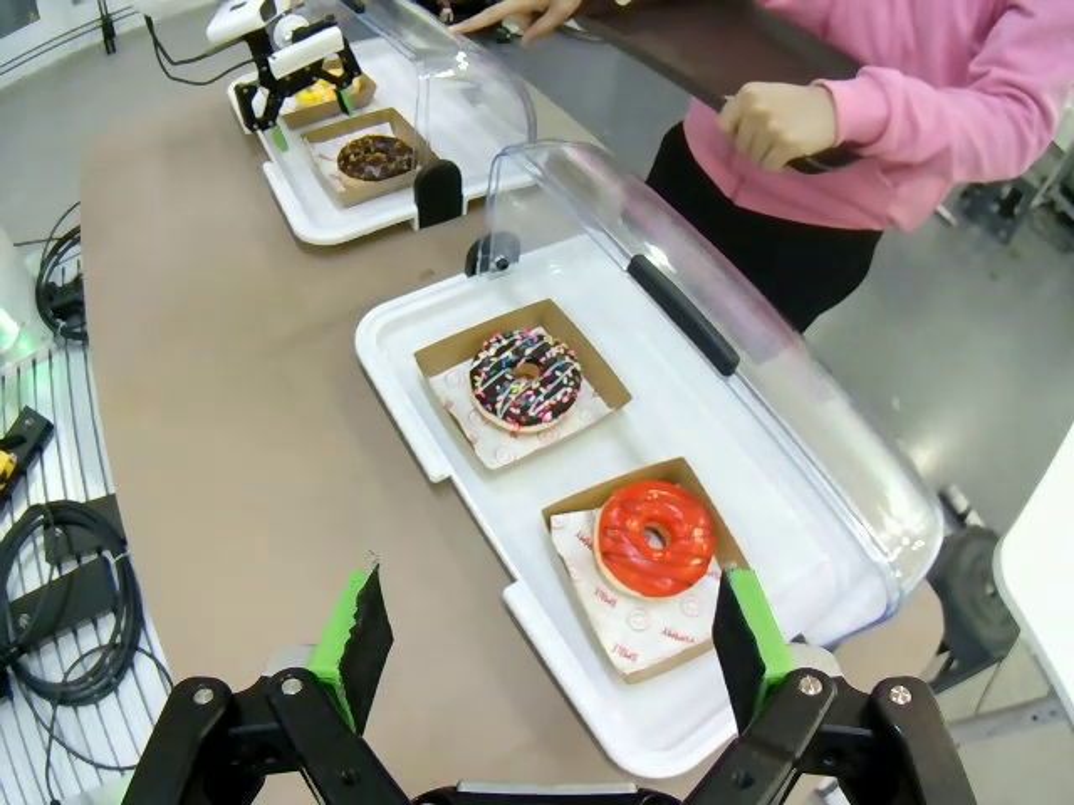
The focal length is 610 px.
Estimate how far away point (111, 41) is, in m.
2.333
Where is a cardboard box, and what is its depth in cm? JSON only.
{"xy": [348, 193], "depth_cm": 61.8}
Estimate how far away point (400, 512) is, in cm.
46.3
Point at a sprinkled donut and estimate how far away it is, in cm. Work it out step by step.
Location: (524, 369)
Endpoints: (470, 380), (581, 380)
Span in pixels = 581 - 470 = 111 px
Physical span ~ 9.1 cm
Distance = focal length * physical span / span in pixels = 610 * 9.1 / 111 = 50.0 cm
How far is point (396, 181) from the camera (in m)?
0.638
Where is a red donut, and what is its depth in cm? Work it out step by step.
Location: (650, 512)
Endpoints: (594, 540), (714, 540)
Span in pixels = 714 - 594 = 120 px
Physical span ~ 9.2 cm
Distance = focal length * physical span / span in pixels = 610 * 9.2 / 120 = 46.8 cm
